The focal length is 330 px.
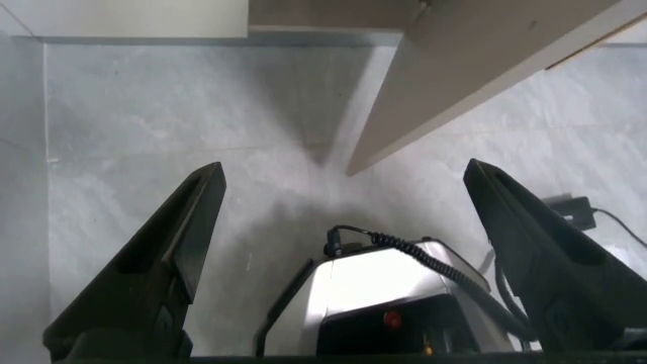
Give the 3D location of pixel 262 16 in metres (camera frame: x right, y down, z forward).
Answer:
(-0.141, -0.396, 0.760)

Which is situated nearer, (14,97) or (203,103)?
(14,97)

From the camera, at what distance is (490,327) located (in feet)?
2.010

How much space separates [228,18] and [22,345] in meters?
0.736

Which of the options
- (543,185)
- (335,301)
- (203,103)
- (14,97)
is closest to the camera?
(335,301)

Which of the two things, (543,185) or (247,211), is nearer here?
(247,211)

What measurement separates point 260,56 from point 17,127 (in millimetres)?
539

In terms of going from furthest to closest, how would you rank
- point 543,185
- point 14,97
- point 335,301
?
point 543,185 > point 14,97 > point 335,301

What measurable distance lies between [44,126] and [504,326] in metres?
1.030

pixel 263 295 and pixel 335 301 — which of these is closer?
pixel 335 301

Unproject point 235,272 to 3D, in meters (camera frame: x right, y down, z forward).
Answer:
(-0.208, 0.201, 0.778)

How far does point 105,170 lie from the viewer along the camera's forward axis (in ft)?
2.421

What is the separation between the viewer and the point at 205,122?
806 mm

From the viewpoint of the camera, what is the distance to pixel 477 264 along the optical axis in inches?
36.75

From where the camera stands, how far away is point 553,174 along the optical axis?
1.036 m

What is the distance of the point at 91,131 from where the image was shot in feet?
2.428

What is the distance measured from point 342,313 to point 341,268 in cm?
7.6

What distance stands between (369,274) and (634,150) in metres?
1.180

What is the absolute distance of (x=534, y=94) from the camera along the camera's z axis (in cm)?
106.6

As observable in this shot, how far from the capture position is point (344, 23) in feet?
2.658

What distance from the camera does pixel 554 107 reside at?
3.538 ft

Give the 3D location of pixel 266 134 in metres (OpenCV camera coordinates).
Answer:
(-0.145, -0.133, 0.840)

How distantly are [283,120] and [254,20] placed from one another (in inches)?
9.50
